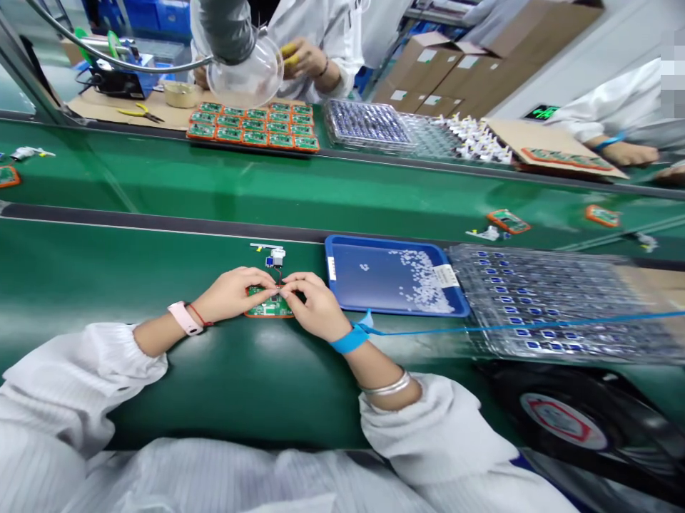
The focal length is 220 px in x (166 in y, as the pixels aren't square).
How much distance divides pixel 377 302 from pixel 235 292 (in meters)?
0.232

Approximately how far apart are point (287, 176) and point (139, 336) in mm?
594

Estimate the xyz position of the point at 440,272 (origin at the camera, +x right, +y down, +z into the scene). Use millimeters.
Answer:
(157, 37, 484)

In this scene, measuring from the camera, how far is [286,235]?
0.397m

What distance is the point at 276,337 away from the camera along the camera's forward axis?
11.80 inches

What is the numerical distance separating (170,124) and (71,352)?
0.641 metres

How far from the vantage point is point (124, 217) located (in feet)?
0.911

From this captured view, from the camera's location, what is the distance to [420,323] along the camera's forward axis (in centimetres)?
41.5

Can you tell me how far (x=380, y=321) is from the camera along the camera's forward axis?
1.273 ft

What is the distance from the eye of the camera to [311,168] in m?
0.585

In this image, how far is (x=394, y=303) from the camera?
412 mm

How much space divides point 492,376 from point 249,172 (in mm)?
786

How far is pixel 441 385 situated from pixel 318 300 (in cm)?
17.2

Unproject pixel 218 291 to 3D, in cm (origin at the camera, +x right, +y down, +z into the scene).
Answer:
(-14.6, 5.7, 24.1)

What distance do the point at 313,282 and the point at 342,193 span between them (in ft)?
1.134

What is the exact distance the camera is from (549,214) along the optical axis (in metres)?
2.679

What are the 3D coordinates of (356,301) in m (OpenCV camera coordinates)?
(0.018, 0.092, 0.379)

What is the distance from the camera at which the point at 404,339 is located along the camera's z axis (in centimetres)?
39.8
